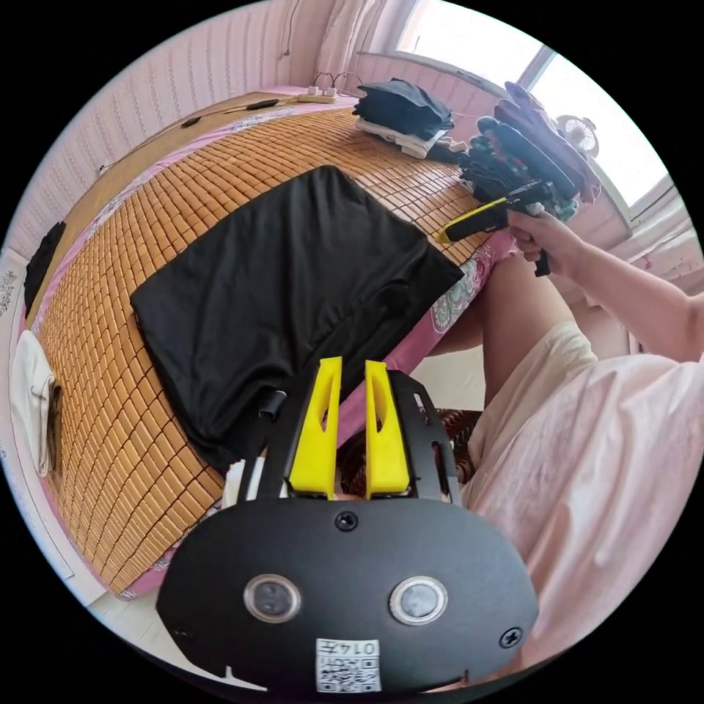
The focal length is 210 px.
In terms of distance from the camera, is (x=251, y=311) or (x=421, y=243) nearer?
(x=251, y=311)

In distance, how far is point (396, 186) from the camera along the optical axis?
393 mm

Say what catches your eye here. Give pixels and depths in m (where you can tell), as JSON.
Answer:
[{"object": "flat black cloth rectangle", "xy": [279, 286], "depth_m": 0.284}, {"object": "orange bamboo-tile bed mat", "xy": [110, 352]}]

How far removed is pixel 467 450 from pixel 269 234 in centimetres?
51.9

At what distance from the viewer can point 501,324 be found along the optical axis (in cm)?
35.9

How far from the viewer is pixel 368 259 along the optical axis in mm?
320

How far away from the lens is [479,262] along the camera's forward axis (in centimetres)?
38.9

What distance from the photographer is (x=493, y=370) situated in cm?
35.8

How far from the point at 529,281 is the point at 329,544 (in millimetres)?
530

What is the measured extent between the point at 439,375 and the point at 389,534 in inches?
51.97

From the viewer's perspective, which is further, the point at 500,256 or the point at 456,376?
the point at 456,376

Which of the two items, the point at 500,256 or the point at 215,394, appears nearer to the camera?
the point at 215,394

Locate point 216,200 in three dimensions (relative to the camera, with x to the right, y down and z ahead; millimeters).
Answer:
(-312, -355, 315)

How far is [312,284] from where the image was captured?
293mm

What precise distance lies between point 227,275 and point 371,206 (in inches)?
11.68

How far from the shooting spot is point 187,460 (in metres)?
0.220

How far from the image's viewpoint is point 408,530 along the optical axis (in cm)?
4.3

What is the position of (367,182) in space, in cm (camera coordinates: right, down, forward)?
(2.6, -41.2, 37.9)
